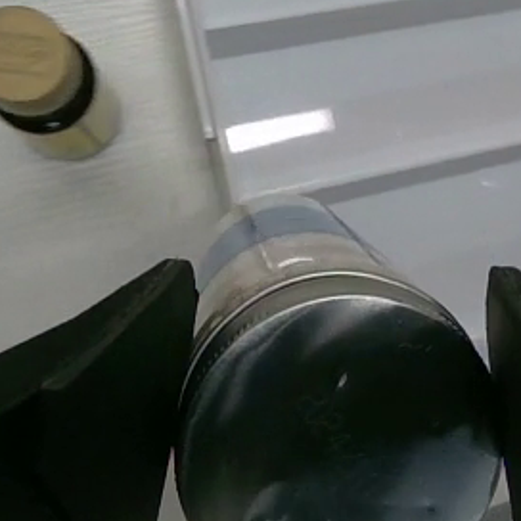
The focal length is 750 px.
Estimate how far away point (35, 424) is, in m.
0.076
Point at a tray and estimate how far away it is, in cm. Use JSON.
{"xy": [420, 18], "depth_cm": 39.5}
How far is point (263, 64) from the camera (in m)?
0.373
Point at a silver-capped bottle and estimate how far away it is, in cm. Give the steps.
Position in the image: (334, 445)
Endpoints: (185, 387), (494, 430)
Size in the image = √((494 − 185)² + (430 − 387)²) = 312 px
Physical size ≈ 5.1 cm
Depth = focal length × physical size ÷ size in the image = 750 × 5.1 ÷ 312 = 12.3 cm
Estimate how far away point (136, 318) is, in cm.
11.0
